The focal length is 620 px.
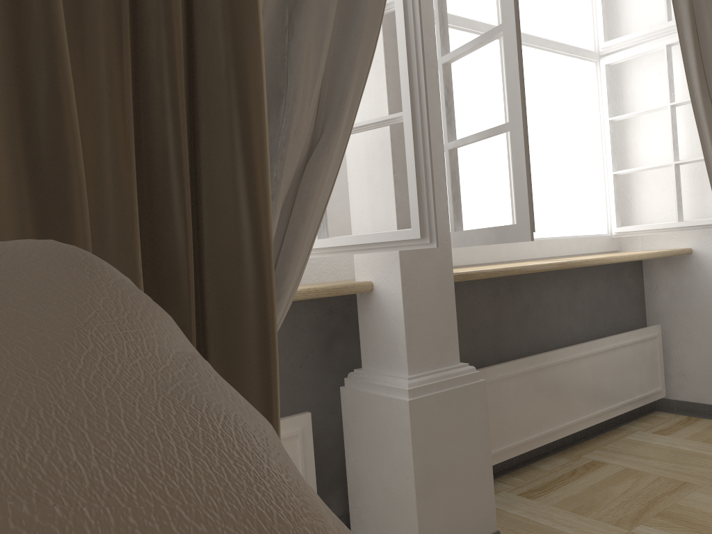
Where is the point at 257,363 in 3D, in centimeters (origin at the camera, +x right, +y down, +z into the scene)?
(-14, 13, 85)

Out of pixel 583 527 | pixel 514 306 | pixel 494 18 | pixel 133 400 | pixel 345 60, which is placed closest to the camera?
pixel 133 400

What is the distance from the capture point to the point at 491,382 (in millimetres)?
2223

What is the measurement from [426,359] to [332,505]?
1.98 feet

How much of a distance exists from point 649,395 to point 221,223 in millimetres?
2642

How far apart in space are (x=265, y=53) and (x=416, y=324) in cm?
86

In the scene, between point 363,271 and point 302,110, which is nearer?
point 302,110

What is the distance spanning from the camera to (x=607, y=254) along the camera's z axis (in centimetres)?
278

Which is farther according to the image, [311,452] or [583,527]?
[583,527]

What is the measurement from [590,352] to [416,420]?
4.30 ft

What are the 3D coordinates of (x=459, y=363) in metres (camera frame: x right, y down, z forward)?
(0.30, 0.28, 1.77)

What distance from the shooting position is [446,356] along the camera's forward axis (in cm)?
173

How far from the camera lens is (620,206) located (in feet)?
10.4

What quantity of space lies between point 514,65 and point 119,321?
1615 millimetres

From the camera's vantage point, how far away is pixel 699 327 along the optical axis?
9.56ft

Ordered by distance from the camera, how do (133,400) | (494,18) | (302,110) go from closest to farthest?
1. (133,400)
2. (302,110)
3. (494,18)

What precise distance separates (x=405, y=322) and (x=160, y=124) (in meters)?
0.96

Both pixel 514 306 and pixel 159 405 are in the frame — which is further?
pixel 514 306

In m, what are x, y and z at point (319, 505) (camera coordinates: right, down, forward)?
(-0.01, 0.08, 0.21)

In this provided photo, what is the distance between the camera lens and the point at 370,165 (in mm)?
1711

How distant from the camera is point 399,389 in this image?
162 cm

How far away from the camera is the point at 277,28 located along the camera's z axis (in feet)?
3.52

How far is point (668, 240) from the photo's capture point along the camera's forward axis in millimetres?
3001
